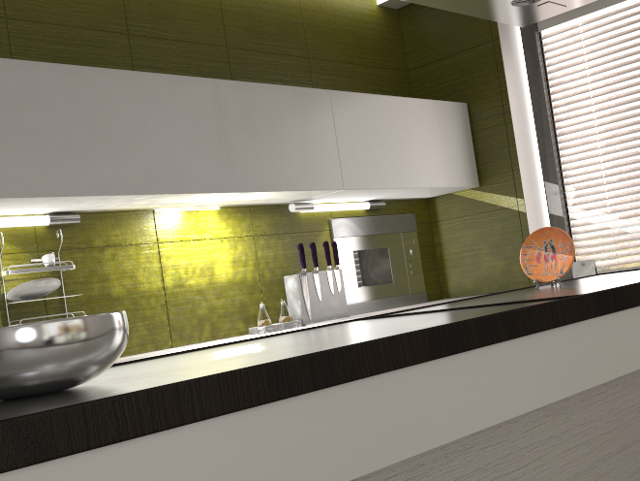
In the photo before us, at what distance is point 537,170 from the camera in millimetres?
4452

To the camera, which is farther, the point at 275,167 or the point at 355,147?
the point at 355,147

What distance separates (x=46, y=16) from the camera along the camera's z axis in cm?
310

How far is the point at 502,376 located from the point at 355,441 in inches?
17.0

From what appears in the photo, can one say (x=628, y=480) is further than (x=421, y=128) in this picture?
No

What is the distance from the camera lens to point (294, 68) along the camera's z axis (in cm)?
406

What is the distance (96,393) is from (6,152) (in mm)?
1624

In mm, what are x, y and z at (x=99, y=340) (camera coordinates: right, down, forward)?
(-313, 142, 1194)

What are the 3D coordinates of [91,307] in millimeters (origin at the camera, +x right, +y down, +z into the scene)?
(-828, 243, 3055)

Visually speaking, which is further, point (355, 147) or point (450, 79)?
point (450, 79)

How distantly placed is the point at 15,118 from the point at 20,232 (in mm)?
476

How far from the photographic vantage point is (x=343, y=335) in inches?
66.9

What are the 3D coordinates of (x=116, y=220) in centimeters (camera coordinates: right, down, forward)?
(-77, -8, 319)

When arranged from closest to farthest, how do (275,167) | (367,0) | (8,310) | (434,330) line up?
(434,330) < (8,310) < (275,167) < (367,0)

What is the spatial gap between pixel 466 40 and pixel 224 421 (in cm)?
370

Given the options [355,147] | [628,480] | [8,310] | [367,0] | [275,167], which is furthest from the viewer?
[367,0]

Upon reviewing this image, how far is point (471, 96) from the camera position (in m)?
4.48

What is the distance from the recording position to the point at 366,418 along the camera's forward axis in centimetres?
131

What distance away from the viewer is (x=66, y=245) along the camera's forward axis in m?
3.02

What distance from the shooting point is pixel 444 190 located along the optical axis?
4379mm

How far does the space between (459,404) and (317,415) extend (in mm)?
357

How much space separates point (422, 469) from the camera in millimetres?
1722

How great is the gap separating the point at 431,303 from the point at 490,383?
274 centimetres
